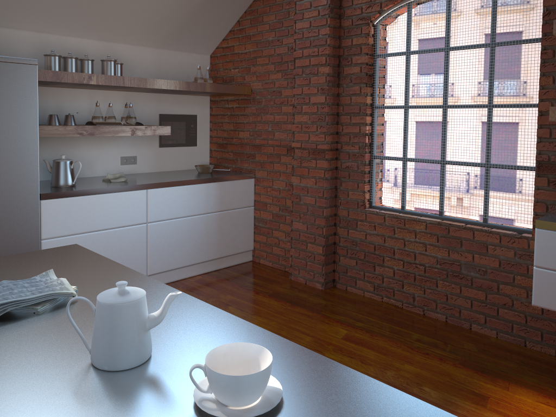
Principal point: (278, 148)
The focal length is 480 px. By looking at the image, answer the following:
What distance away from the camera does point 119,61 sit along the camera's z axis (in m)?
4.36

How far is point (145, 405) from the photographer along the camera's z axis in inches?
31.6

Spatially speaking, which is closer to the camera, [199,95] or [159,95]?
[159,95]

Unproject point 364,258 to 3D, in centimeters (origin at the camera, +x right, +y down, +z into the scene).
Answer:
(69, 88, 380)

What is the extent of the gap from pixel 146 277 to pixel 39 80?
7.71 ft

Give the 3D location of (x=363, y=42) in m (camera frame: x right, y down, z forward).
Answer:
(0.67, -0.83, 3.74)

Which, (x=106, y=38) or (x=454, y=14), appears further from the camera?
(x=454, y=14)

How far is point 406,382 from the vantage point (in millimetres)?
2547

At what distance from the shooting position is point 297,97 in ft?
13.4

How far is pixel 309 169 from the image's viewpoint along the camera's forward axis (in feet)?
13.1

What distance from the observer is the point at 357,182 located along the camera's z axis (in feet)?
12.6

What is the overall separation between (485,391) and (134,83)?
10.2 ft

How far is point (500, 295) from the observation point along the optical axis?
121 inches

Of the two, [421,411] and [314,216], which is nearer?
[421,411]

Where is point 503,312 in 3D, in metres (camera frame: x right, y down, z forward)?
(1.44, 1.05, 3.06)

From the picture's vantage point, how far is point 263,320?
331 centimetres

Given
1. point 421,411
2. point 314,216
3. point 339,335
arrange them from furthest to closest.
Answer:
1. point 314,216
2. point 339,335
3. point 421,411

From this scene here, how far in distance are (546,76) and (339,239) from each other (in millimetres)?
1962

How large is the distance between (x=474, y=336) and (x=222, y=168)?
112 inches

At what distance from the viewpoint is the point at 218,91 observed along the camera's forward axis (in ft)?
14.3

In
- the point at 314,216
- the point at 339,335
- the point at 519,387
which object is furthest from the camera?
the point at 314,216

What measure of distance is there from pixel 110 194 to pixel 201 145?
5.18 feet

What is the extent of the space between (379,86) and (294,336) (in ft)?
6.34
